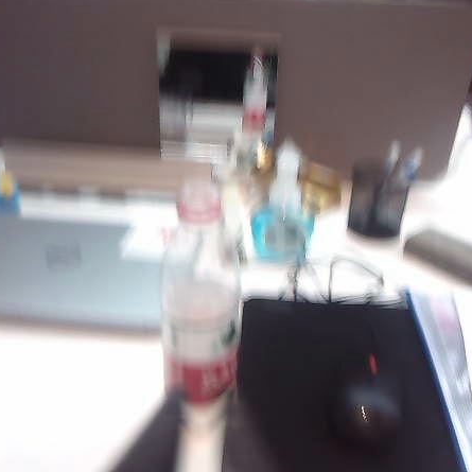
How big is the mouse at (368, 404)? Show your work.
Actual size ~ 7.9 cm
Opposite edges: (349, 443), (386, 369)
Size in pixels = sqrt((386 - 349)**2 + (443 - 369)**2) = 83 px
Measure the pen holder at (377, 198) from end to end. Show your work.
Actual size ~ 11.4 cm
Opposite edges: (374, 237), (382, 165)
Size in pixels = sqrt((382 - 374)**2 + (237 - 165)**2) = 72 px
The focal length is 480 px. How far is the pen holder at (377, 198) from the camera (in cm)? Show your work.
Depth = focal length * actual size / size in pixels = 480 * 11.4 / 72 = 76.0 cm
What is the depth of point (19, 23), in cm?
80.1
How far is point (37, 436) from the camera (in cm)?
40.9
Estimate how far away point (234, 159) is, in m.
0.858
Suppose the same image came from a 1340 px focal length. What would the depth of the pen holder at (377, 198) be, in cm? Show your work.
Depth = focal length * actual size / size in pixels = 1340 * 11.4 / 72 = 212.2 cm
